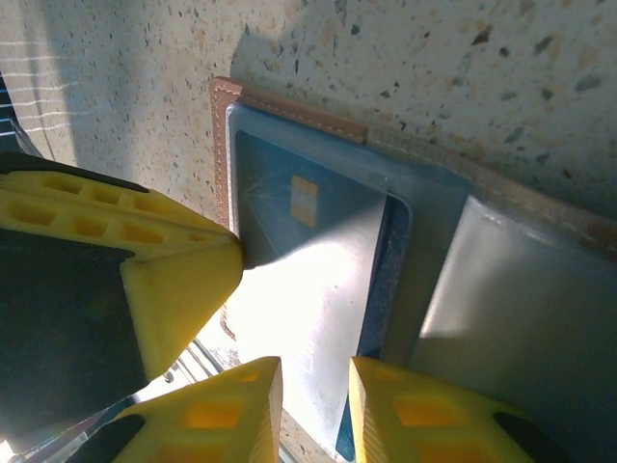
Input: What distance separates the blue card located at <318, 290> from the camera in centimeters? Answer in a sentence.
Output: The camera depth at the blue card located at <318, 290> is 9.4cm.
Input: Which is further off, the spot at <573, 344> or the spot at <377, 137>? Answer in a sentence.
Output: Looking at the spot at <573, 344> and the spot at <377, 137>, the one further back is the spot at <377, 137>.
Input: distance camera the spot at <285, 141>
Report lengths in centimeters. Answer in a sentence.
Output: By my estimate, the spot at <285, 141> is 8.7cm from the camera.
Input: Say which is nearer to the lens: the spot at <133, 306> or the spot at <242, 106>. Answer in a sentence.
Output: Of the spot at <133, 306> and the spot at <242, 106>, nearest the camera position is the spot at <133, 306>.
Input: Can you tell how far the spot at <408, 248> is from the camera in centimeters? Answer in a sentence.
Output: The spot at <408, 248> has a depth from the camera of 7.1cm.
